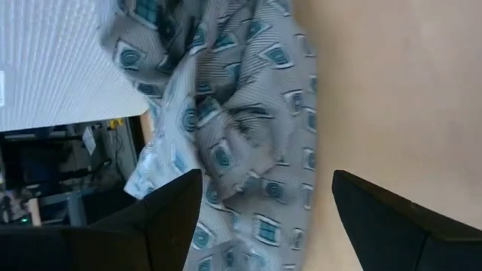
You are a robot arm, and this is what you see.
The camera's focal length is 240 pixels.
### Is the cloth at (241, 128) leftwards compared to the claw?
Yes.

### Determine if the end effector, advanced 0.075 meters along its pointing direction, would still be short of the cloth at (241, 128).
No.

